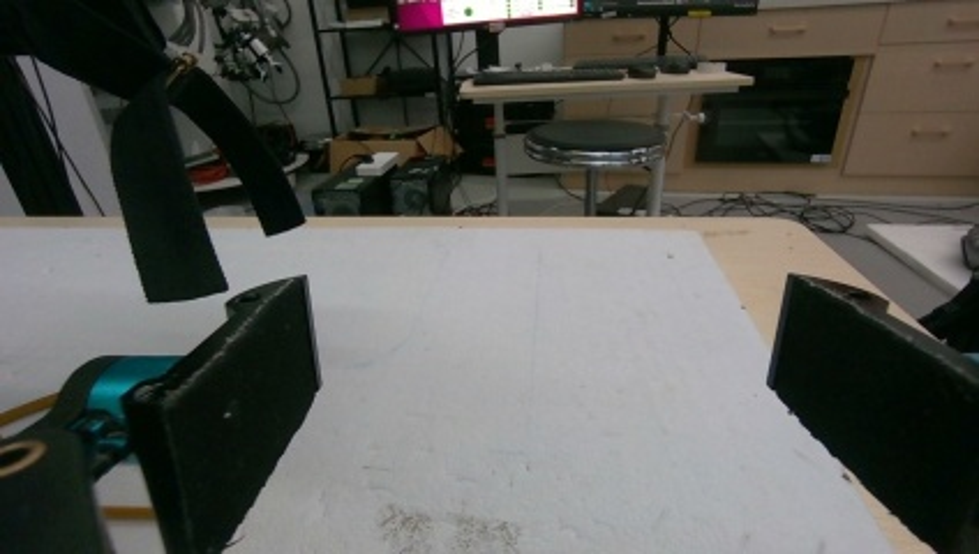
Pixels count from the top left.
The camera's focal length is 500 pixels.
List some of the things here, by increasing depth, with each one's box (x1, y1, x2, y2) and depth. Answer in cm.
1. round black stool: [524, 120, 665, 215], 106.5 cm
2. small white desk: [459, 72, 753, 215], 136.2 cm
3. black computer mouse: [626, 65, 658, 78], 146.1 cm
4. black keyboard: [473, 69, 626, 85], 148.3 cm
5. black keyboard: [573, 53, 704, 69], 158.1 cm
6. wooden drawer cabinet: [697, 5, 887, 60], 214.1 cm
7. wooden drawer cabinet: [864, 42, 979, 113], 216.2 cm
8. wooden drawer cabinet: [847, 113, 979, 178], 230.2 cm
9. wooden drawer cabinet: [563, 18, 700, 62], 234.2 cm
10. black oven: [695, 58, 854, 164], 234.7 cm
11. cardboard box: [330, 127, 462, 173], 258.7 cm
12. cardboard box: [339, 76, 383, 97], 303.8 cm
13. black metal shelf: [307, 0, 448, 134], 323.4 cm

